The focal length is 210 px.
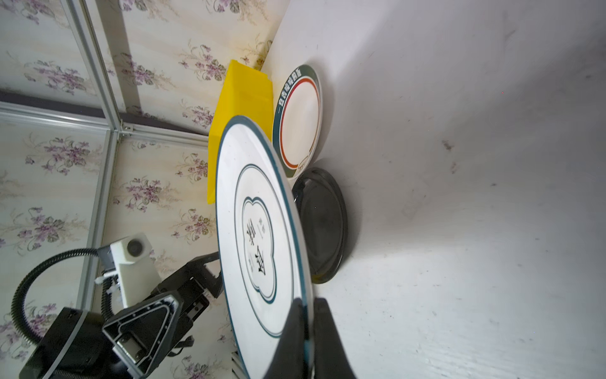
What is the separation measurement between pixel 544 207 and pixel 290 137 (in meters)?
0.338

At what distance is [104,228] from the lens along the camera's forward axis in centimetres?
65.5

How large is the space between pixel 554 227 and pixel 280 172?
6.11 inches

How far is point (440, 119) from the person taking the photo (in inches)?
6.90

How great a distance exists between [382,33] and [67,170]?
93.2 cm

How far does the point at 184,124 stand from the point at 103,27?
359mm

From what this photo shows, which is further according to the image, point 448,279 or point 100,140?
point 100,140

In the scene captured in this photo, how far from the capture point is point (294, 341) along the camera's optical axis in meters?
0.067

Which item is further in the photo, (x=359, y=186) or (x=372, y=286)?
(x=359, y=186)

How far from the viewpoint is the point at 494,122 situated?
14.5 cm

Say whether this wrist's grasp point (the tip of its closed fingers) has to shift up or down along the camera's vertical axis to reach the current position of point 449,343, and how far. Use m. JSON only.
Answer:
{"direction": "down", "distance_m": 0.060}

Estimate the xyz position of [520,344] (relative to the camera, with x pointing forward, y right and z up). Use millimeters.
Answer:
(128, 129, -89)

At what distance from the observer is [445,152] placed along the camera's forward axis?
0.563 ft

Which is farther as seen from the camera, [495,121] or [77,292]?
[77,292]

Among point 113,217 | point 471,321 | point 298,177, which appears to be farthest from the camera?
point 113,217

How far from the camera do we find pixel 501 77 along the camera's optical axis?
5.62 inches

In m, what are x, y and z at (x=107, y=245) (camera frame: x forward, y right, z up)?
(0.260, -0.245, -0.067)

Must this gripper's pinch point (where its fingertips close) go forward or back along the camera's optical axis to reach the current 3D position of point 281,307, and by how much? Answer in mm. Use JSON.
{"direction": "forward", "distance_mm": 35}

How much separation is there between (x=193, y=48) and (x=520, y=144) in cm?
70.9

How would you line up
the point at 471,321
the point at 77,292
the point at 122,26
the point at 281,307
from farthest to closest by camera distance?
1. the point at 77,292
2. the point at 122,26
3. the point at 471,321
4. the point at 281,307

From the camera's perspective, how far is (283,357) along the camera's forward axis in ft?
0.203

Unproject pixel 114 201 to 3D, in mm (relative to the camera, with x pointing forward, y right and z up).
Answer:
(688, -628, -42)

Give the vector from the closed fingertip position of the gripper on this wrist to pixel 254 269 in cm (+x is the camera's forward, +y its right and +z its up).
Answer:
(6.8, -3.9, -0.8)

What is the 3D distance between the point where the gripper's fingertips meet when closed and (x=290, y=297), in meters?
0.026

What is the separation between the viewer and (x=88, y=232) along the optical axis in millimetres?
620

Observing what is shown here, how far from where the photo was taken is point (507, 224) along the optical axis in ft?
0.447

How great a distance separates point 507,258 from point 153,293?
1.179ft
